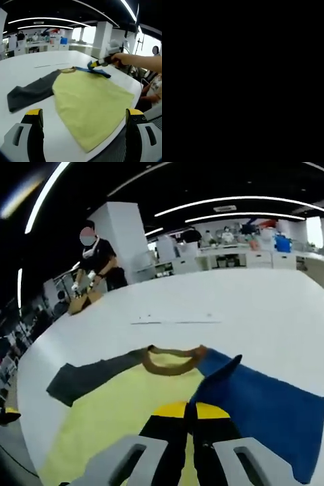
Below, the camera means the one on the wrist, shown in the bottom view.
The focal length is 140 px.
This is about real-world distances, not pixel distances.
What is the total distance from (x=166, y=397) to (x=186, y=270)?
2.23 m

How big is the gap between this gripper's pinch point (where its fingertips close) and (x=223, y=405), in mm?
62

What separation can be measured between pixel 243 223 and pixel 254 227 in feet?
1.75

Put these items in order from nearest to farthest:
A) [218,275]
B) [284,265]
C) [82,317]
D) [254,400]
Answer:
[254,400] → [218,275] → [82,317] → [284,265]

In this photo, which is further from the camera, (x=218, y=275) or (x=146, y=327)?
(x=218, y=275)

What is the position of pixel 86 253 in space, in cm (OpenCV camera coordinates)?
(-82.1, -74.0, 122.6)

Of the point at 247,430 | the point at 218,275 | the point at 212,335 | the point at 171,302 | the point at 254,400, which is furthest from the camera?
the point at 218,275

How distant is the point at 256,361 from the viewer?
7.67 inches

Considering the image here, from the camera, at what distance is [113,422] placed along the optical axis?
0.603 feet

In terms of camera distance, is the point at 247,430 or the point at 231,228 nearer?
the point at 247,430

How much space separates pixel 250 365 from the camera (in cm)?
19.6

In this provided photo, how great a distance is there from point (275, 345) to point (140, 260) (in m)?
2.73

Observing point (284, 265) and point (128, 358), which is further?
point (284, 265)

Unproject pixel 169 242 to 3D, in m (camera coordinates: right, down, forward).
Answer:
(0.072, -1.349, 2.101)

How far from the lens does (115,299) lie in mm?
918

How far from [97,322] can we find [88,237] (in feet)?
3.80

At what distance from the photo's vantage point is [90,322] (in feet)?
2.30

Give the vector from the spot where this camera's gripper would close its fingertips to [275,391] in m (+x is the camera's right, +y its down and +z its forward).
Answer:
(0.118, 0.027, 0.016)

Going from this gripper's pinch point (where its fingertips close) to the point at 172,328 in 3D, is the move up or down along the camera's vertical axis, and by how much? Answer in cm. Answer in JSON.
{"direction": "up", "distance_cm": 5.2}

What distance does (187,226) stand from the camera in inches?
205.28

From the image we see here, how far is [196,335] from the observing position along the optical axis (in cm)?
31.6

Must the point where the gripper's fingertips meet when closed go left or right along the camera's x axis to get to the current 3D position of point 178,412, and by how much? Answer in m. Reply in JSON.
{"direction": "left", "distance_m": 0.025}

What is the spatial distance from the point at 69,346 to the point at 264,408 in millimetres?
678

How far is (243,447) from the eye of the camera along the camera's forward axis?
4.1 cm

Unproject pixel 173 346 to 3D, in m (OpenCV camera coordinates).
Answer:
(0.025, 0.049, 0.306)

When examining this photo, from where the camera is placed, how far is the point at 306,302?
0.27 meters

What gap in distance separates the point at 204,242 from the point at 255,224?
8.156ft
